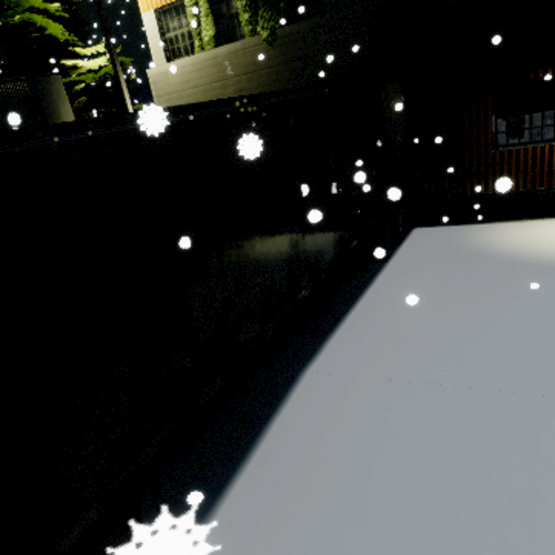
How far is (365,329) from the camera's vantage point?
835 centimetres

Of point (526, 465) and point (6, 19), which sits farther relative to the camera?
point (6, 19)

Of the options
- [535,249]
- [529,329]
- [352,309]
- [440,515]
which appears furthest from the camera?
[535,249]

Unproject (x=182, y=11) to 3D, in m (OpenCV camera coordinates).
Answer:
(-2.88, -7.74, 14.65)

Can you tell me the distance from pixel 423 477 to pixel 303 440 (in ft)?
4.53

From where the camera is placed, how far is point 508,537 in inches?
172

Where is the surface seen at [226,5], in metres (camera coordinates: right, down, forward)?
(-1.51, -7.53, 14.11)

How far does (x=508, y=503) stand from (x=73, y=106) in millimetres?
15101

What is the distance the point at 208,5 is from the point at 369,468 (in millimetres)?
13377

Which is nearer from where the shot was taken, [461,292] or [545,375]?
[545,375]

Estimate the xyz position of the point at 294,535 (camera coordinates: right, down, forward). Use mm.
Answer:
(143, 2478, 4619)

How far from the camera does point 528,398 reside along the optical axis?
599 cm

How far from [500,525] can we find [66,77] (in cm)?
1558

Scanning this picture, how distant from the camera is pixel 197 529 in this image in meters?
0.37

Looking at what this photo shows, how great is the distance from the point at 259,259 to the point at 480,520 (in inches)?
138

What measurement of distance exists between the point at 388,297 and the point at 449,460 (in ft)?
15.1

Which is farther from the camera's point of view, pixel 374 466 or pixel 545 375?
pixel 545 375

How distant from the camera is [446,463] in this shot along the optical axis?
206 inches

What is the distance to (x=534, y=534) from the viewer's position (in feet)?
14.3

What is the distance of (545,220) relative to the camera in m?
13.1

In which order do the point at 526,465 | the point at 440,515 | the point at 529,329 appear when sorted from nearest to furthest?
the point at 440,515, the point at 526,465, the point at 529,329

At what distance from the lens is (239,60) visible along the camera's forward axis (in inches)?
562

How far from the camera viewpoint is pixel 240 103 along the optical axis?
18.9 ft
